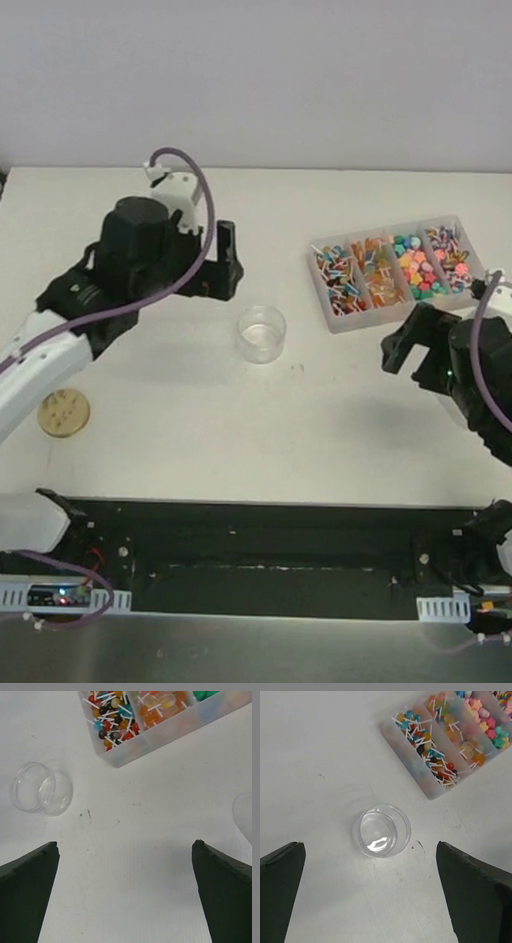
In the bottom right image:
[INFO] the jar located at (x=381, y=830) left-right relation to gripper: right
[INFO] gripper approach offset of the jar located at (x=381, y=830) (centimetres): 16.2
